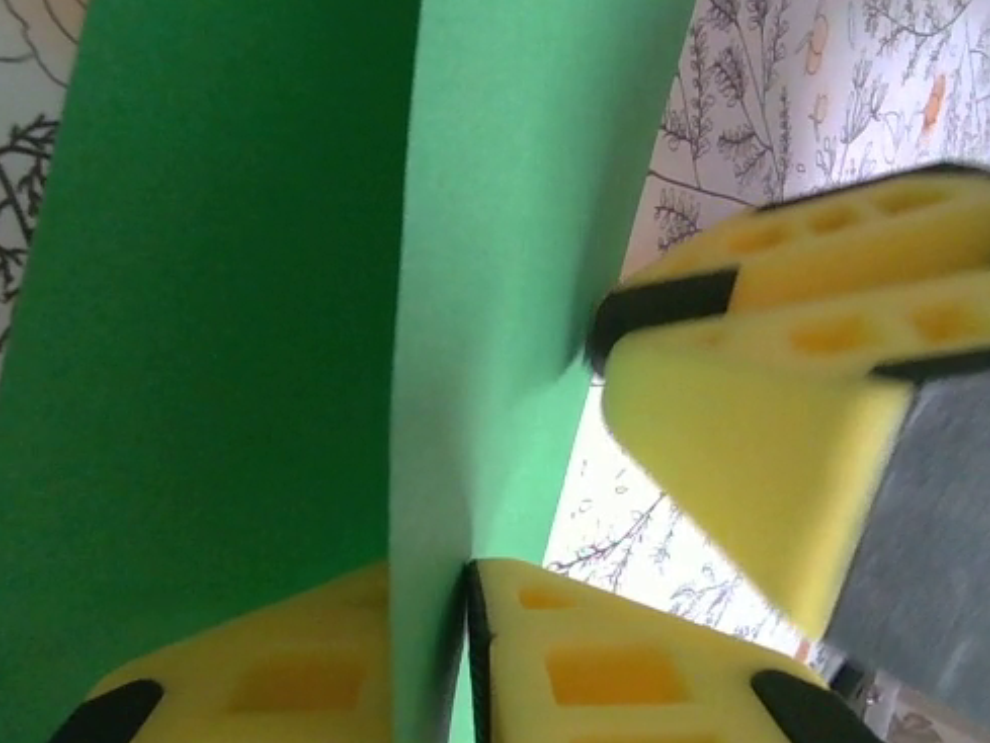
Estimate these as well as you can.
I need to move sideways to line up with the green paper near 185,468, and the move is 2.9 centimeters left.
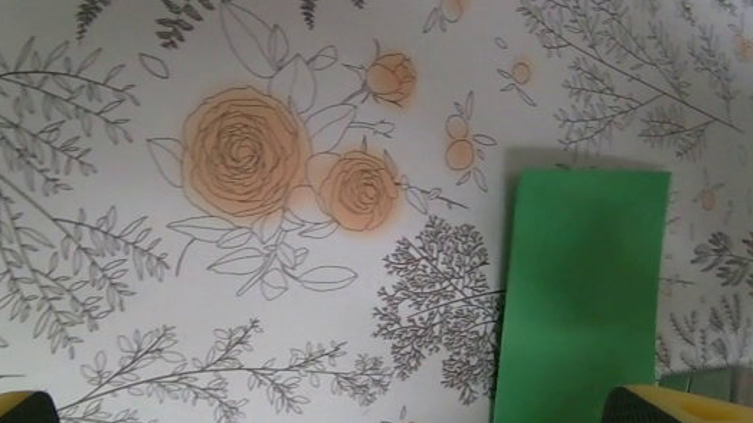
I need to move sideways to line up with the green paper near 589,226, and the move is 10.8 centimeters right.
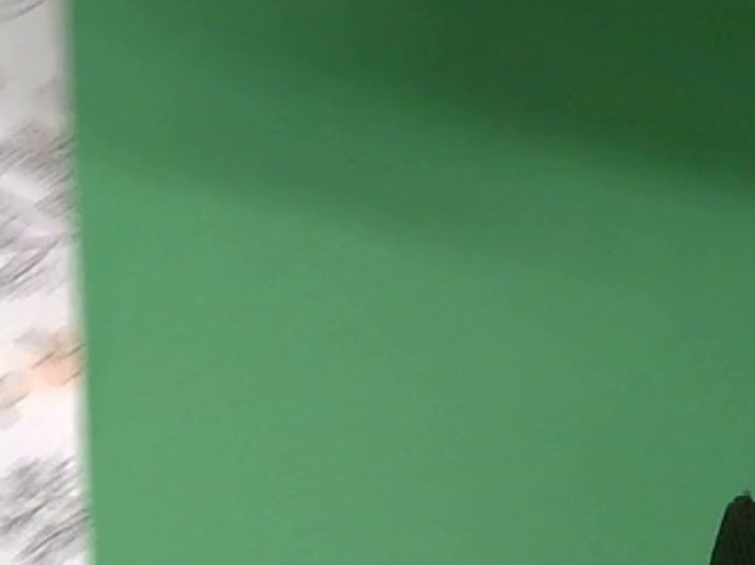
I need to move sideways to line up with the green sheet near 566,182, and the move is 3.8 centimeters right.
